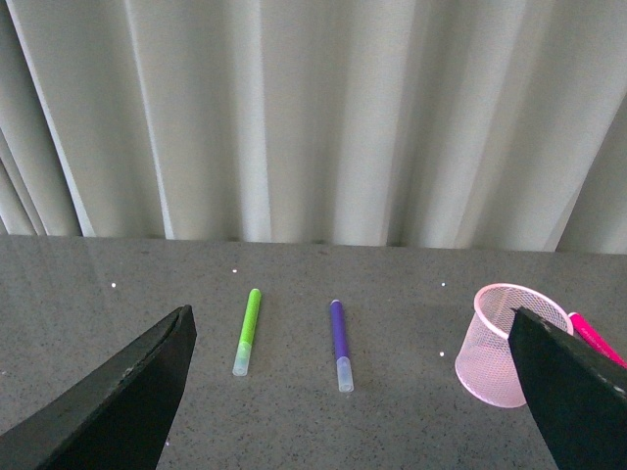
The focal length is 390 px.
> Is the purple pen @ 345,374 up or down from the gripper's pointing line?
Down.
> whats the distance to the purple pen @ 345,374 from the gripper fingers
0.340 meters.
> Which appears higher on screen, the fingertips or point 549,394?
The fingertips.
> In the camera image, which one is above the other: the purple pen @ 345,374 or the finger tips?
The finger tips.
